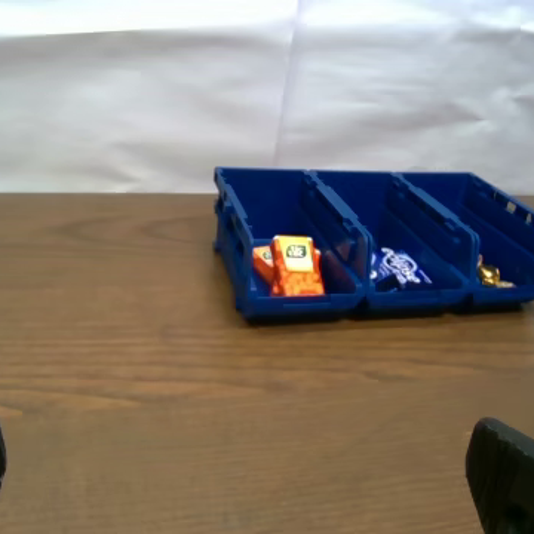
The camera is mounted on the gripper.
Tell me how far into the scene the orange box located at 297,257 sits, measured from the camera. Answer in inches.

Around 16.2 in.

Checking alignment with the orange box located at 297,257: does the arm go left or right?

From what I can see, right.

